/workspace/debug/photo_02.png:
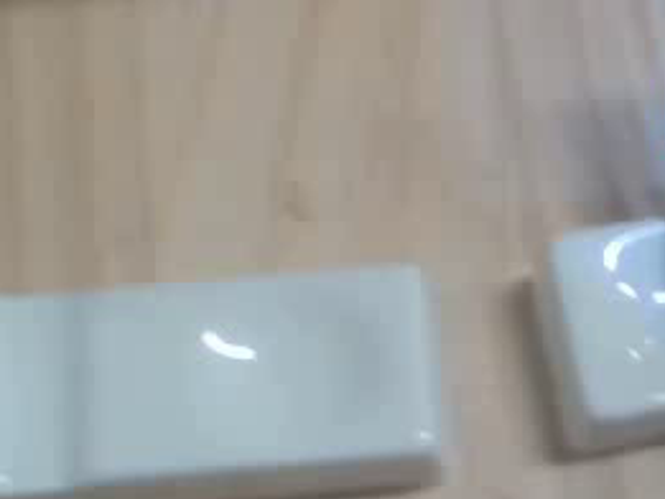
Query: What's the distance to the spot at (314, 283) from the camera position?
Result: About 23.6cm.
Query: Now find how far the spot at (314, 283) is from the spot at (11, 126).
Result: About 6.4cm.
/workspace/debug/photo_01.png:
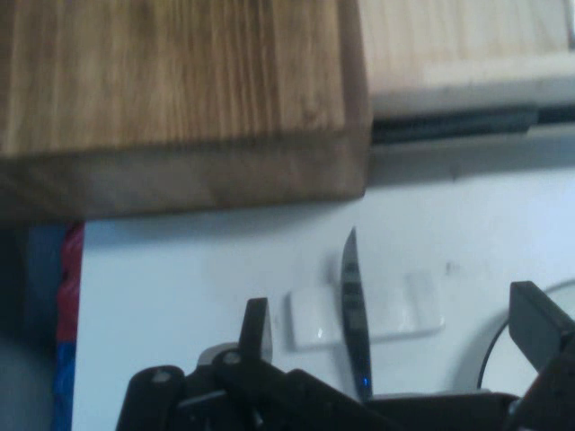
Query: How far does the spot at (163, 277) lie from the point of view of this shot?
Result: About 40.9cm.
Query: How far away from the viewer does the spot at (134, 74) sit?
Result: About 30.1cm.
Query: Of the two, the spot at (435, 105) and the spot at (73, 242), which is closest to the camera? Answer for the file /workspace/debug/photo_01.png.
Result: The spot at (435, 105).
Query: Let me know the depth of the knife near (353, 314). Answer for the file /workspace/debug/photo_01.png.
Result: About 36.5cm.
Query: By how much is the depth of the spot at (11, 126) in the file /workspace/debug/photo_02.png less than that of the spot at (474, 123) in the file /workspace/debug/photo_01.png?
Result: 10.1cm.
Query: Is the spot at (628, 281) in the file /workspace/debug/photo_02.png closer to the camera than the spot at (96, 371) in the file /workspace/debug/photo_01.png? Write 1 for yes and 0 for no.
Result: 1
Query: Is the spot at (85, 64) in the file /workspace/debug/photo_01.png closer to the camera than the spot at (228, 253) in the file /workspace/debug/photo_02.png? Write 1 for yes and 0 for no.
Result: 0
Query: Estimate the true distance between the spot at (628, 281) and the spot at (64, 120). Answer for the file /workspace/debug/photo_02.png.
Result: About 9.9cm.
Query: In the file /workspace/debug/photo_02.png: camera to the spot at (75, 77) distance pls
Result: About 27.0cm.
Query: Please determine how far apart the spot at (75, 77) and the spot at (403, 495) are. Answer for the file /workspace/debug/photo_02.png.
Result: About 9.2cm.
